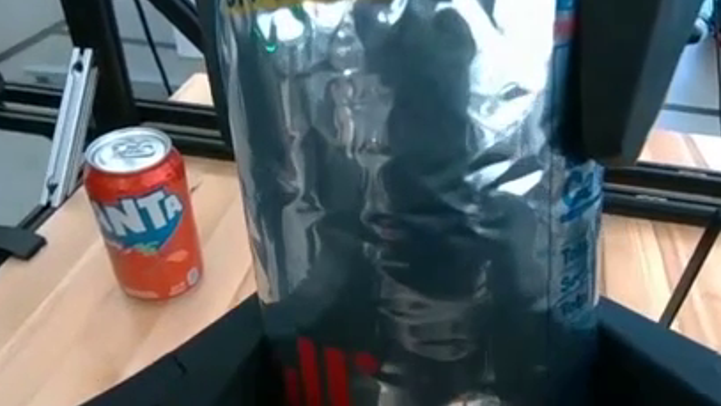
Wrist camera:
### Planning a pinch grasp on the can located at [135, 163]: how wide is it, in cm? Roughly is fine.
6

